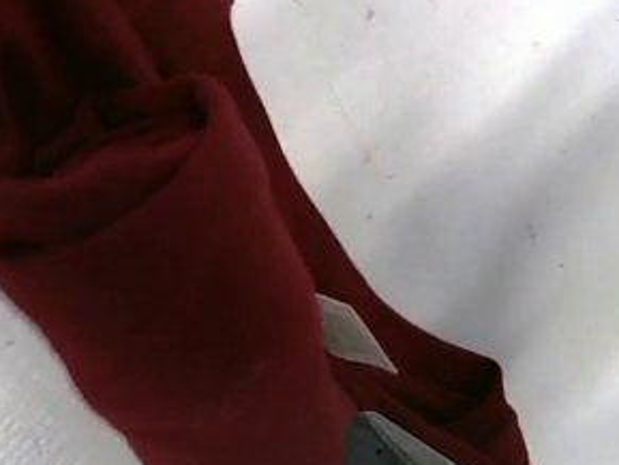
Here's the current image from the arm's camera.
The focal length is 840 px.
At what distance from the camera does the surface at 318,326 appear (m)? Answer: 0.215
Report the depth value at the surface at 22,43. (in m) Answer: 0.195
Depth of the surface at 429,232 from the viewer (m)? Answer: 0.288
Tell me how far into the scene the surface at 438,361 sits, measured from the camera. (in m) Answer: 0.297
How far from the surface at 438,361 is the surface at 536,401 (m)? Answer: 0.061
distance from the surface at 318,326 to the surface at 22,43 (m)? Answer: 0.099
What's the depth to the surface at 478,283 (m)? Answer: 0.306
